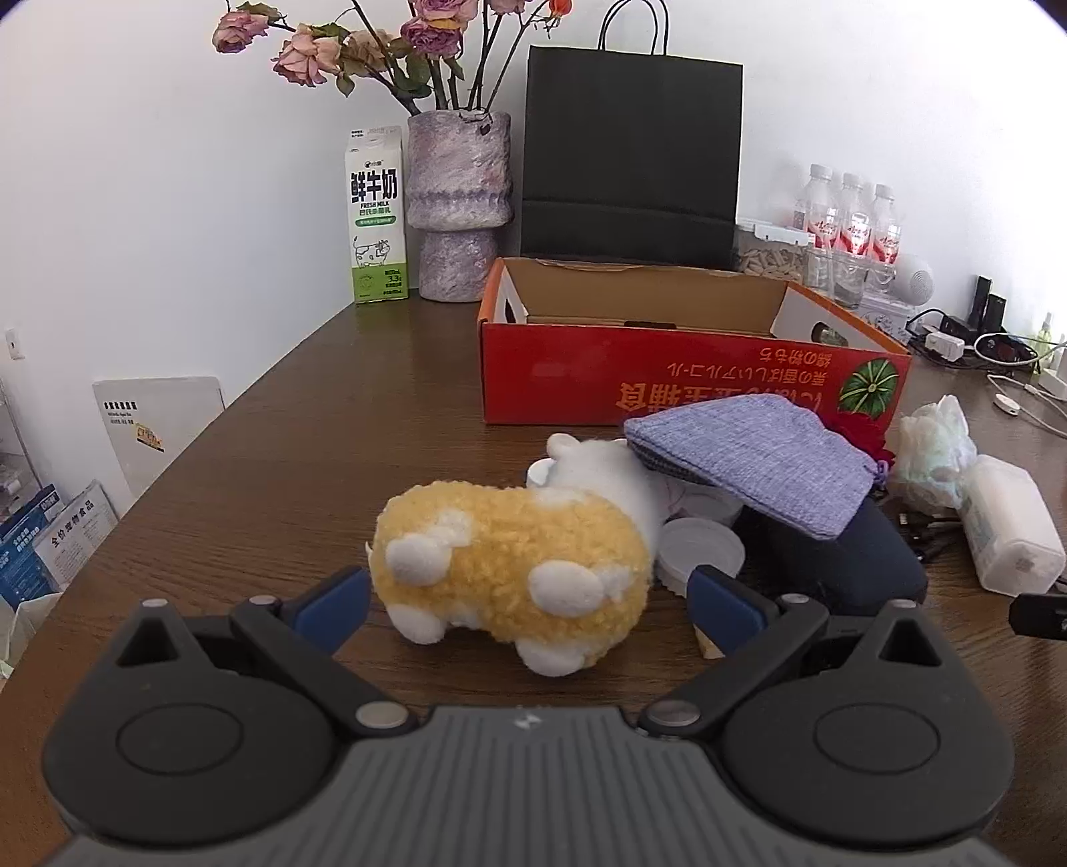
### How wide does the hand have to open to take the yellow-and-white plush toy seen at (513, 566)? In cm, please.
7.1 centimeters

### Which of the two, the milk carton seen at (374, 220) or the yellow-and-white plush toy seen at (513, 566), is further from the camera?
the milk carton

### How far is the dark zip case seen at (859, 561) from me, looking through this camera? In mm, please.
180 millimeters

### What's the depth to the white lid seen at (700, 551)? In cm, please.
20.6 centimeters

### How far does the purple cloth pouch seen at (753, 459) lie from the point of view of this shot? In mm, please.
183 millimeters

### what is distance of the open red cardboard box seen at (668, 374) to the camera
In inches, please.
12.0 inches

